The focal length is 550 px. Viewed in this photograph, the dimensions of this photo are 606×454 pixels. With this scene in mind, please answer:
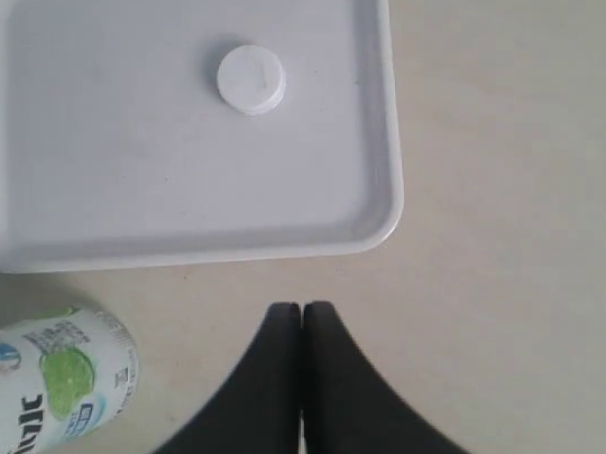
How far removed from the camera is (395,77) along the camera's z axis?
1.058ft

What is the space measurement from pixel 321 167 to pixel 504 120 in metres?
0.107

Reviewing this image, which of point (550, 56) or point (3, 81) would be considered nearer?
point (550, 56)

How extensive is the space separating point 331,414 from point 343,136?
0.258m

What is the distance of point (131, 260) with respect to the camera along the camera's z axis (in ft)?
1.083

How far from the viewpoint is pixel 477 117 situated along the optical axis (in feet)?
1.034

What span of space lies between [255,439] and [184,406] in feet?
0.904

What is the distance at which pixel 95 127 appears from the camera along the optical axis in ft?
1.124

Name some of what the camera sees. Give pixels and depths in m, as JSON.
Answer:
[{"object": "white bottle cap", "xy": [249, 79], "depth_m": 0.320}, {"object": "tray", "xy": [108, 167], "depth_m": 0.340}]

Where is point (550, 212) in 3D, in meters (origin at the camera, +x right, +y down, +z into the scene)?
(0.136, -0.008, 0.307)

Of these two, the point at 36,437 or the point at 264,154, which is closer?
the point at 36,437

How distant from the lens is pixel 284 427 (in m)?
0.074

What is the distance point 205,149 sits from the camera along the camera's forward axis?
33.3 centimetres

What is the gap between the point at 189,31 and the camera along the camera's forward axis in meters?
0.338

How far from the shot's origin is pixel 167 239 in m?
0.333

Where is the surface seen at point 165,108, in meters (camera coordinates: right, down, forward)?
(-0.085, -0.074, 0.338)

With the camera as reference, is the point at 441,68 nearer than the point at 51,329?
No

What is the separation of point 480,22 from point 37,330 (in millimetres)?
291
